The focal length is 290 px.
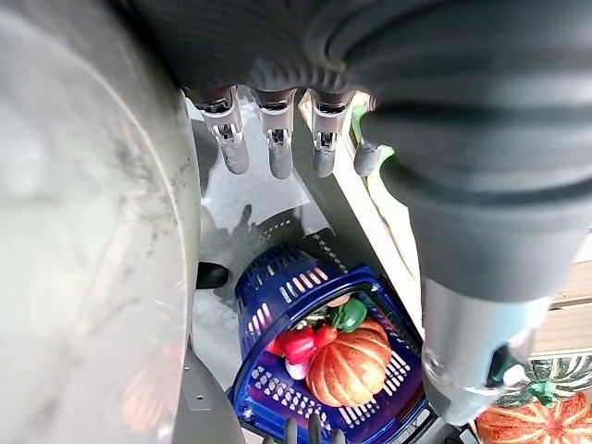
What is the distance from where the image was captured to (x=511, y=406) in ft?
2.03

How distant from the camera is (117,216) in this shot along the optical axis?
8.7cm

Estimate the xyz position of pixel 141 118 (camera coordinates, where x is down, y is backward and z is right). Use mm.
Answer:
(-35, -84, -46)

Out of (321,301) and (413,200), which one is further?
(321,301)

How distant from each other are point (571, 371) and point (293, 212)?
0.58 m

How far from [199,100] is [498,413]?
2.690 ft

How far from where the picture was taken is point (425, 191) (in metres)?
0.06

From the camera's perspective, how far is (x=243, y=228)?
0.68 meters

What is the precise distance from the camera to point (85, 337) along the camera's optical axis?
3.33 inches

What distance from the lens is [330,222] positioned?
0.69m

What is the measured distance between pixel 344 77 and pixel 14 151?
0.07m

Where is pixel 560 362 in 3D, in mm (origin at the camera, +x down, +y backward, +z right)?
(199, -463, 414)

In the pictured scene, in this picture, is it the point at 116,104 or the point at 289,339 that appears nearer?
the point at 116,104

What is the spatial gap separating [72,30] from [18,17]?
0.042 feet

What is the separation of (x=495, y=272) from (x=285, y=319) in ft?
1.31

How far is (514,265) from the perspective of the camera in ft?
0.22

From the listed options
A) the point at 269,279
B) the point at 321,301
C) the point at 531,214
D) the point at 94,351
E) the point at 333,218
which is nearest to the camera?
the point at 531,214

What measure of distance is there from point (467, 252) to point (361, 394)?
0.62 metres

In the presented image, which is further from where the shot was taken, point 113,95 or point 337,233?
point 337,233

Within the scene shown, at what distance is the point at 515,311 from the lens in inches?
3.27

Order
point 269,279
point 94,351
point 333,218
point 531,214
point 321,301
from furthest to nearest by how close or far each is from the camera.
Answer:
point 333,218, point 269,279, point 321,301, point 94,351, point 531,214

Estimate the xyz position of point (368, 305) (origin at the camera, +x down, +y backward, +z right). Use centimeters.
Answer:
(14.6, -62.7, 14.5)

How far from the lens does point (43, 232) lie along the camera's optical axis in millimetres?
69
